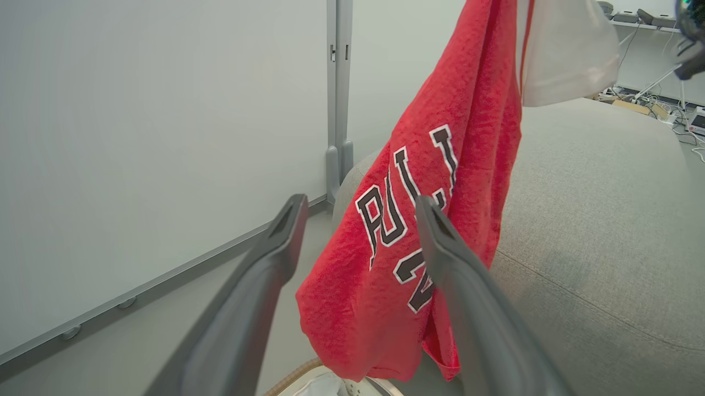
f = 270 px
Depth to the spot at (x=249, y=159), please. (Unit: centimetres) 60.8 cm or so.
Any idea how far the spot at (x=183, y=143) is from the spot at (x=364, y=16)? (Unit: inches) It comes to 20.7 in.
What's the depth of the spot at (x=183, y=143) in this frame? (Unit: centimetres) Approximately 49.1 cm.
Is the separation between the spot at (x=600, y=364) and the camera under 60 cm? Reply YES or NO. YES
